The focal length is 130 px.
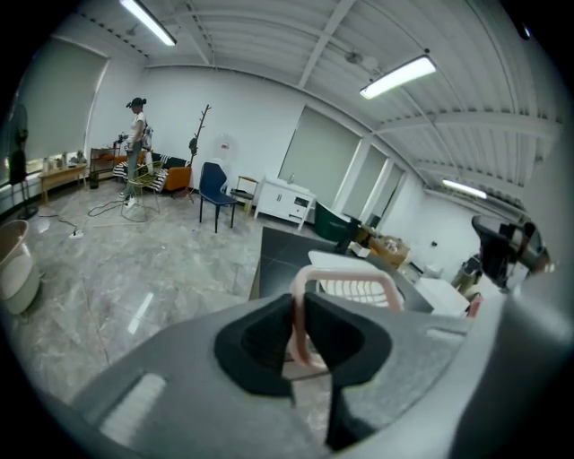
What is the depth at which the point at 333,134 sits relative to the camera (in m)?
2.60

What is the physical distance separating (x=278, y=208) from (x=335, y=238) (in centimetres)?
136.6

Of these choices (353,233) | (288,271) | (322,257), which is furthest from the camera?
(353,233)

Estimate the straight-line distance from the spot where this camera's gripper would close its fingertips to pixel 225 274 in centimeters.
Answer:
128.0

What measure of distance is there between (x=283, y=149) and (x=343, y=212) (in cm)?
212.6

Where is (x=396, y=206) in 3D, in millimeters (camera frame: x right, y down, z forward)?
(3062, -622, 3424)

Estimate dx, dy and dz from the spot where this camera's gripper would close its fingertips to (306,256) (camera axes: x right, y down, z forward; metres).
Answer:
(0.041, 0.057, 0.391)

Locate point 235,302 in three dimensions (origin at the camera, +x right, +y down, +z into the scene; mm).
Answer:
(-460, 598, 952)

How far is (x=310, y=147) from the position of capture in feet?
8.67

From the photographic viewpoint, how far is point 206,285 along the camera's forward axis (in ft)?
3.17

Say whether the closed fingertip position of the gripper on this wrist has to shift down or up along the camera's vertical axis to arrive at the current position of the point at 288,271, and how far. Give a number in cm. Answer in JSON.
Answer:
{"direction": "down", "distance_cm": 7.6}

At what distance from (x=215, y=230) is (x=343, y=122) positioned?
3.28m

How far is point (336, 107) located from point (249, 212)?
109.00 inches

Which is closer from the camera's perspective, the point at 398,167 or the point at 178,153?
the point at 178,153

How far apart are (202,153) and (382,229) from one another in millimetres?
4964

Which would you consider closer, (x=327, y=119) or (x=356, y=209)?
(x=327, y=119)

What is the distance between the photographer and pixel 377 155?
2940mm

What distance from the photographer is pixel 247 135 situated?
226.8 cm

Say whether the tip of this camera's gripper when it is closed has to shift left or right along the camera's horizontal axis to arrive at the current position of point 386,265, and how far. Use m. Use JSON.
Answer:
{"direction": "right", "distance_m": 0.542}

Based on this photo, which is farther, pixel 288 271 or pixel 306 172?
pixel 306 172

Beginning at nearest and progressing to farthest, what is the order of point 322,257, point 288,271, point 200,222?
1. point 288,271
2. point 322,257
3. point 200,222

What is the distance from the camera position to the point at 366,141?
267.9 cm

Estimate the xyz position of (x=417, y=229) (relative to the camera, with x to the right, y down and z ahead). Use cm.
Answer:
(421.0, 4.9, 365.2)

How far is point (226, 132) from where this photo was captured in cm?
214.6

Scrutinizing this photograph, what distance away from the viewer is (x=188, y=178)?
2.23 metres

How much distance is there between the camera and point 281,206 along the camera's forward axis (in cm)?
248.5

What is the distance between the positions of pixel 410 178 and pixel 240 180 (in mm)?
4527
